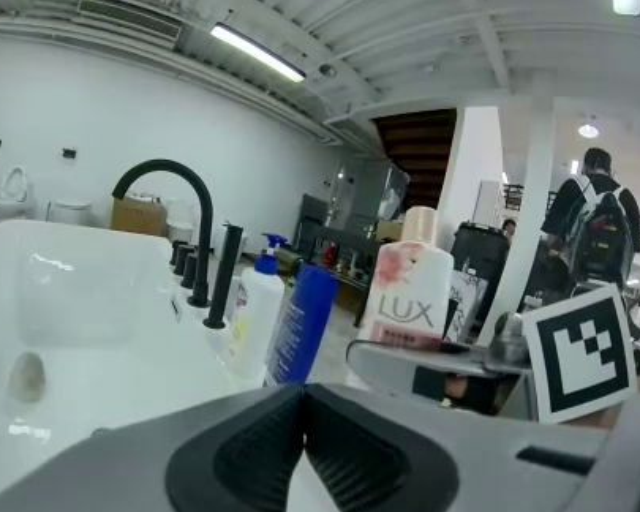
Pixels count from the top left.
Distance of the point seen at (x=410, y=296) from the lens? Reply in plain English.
Roughly 0.18 m.
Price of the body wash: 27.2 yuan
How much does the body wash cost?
The body wash costs 27.2 yuan.
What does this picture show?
It shows a gripper's view of a white bathtub with a black faucet and several toiletry bottles beside it, inside a large white-walled room.
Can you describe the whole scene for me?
A dark-tipped gripper points toward a white tub with a curved black faucet, next to a few plastic bottles and a black-and-white square marker. Behind them is a white-walled room with exposed ceiling beams, bright lights and assorted equipment. On the right, a person wearing a backpack stands in the background.
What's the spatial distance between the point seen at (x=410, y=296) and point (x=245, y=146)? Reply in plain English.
4.09 m or so.
